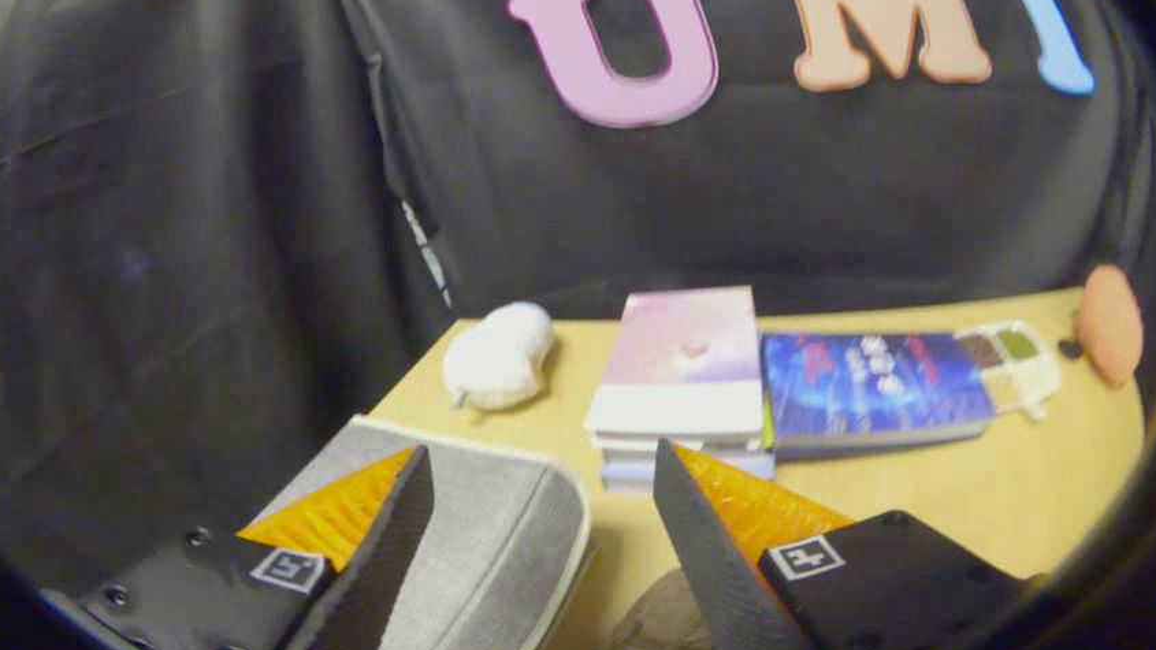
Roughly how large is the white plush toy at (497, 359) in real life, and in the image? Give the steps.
Real span ≈ 15.6 cm
Endpoints: (444, 377), (551, 341)
Span in the image = √((551 - 444)² + (377 - 341)²) = 113 px
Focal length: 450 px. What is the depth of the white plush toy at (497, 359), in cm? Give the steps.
Distance = focal length × real span / span in the image = 450 × 15.6 / 113 = 62.1 cm
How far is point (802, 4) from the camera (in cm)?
47.2
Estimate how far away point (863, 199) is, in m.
0.621
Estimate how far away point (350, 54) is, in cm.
79.0
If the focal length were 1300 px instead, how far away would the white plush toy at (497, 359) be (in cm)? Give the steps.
Distance = focal length × real span / span in the image = 1300 × 15.6 / 113 = 179.5 cm
